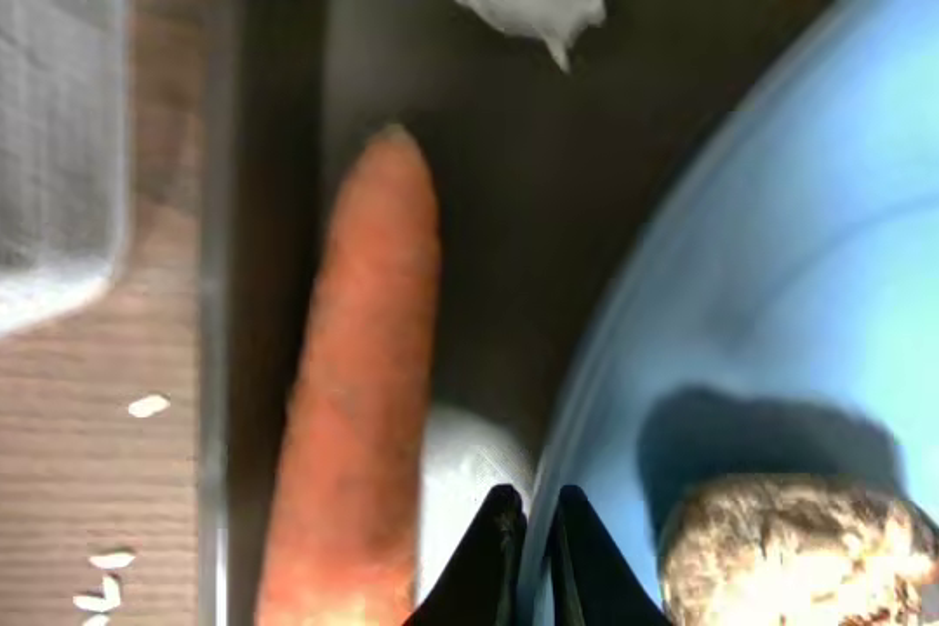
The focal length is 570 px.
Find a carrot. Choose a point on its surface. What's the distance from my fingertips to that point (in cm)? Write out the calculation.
Where the fingertips would meet: at (530, 513), depth ≈ 9.5 cm
Carrot: at (341, 550), depth ≈ 8.9 cm
Ahead = object depth − fingertip depth = 8.9 − 9.5 = -0.6 cm
Right of the fingertips ≈ -3.0 cm
Down from the fingertips ≈ 0.4 cm
Distance = √(ahead² + right² + down²) = √((-0.6)² + (-3.0)² + 0.4²) = 3.1 cm
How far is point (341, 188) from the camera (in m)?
0.099
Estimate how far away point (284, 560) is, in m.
0.090
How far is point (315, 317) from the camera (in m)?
0.090
